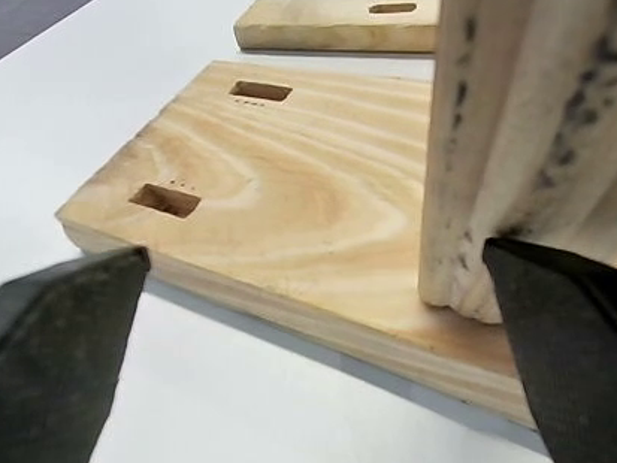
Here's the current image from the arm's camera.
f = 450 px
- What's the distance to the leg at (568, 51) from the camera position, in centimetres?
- 6.4 cm
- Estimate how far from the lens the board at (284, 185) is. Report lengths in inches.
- 7.3 in
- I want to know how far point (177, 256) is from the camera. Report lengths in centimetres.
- 17.0 cm
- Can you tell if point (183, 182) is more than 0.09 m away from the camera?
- Yes
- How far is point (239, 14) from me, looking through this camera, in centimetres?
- 37.6 cm
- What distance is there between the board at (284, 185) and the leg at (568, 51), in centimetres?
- 12.9 cm
